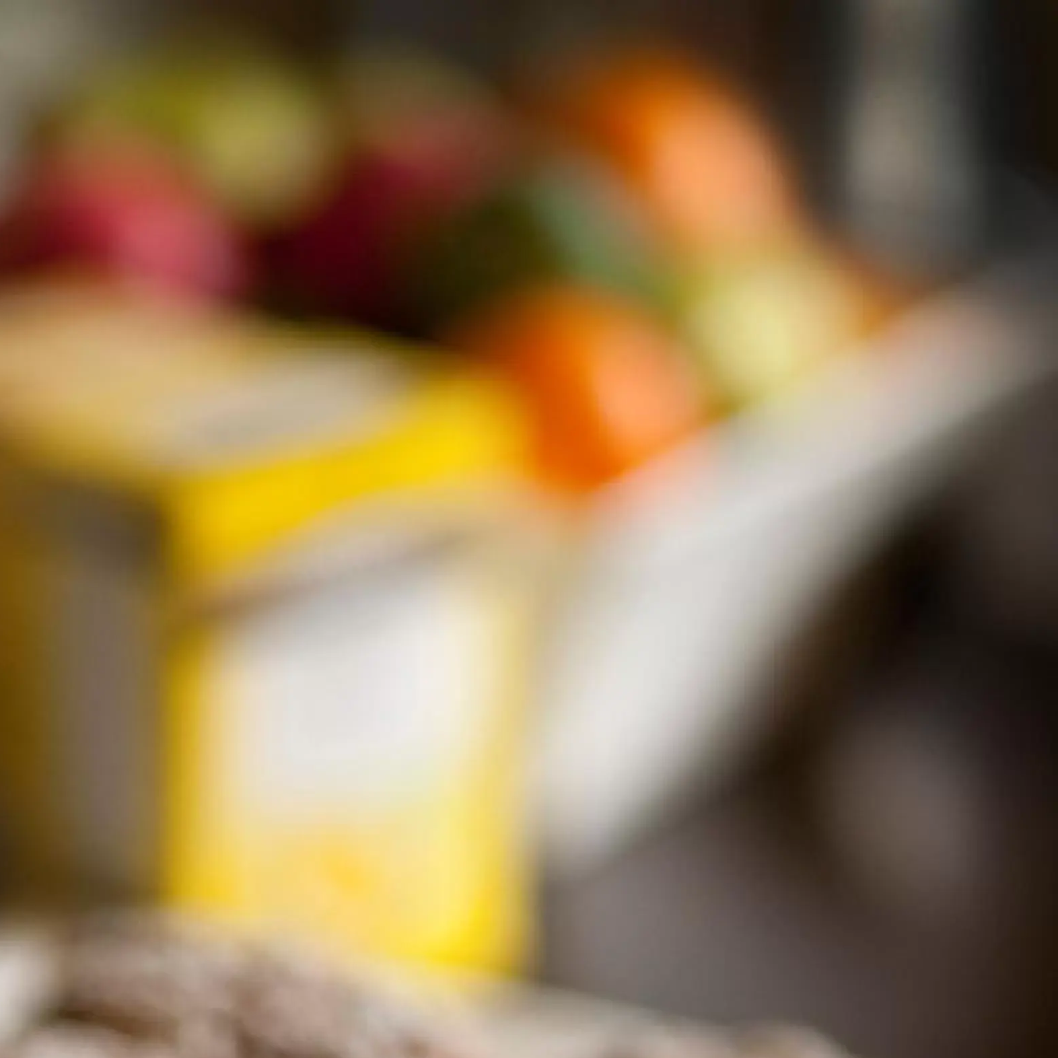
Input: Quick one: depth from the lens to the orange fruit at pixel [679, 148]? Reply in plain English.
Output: Estimated at 109.0cm.
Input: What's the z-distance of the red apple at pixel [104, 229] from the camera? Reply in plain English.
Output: Roughly 99.9cm from the viewpoint.
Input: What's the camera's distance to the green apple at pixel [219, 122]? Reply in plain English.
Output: Approximately 106.4cm.
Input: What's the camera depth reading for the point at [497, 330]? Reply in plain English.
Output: Approximately 98.0cm.
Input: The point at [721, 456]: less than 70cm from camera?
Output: no
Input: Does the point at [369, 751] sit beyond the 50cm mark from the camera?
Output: yes
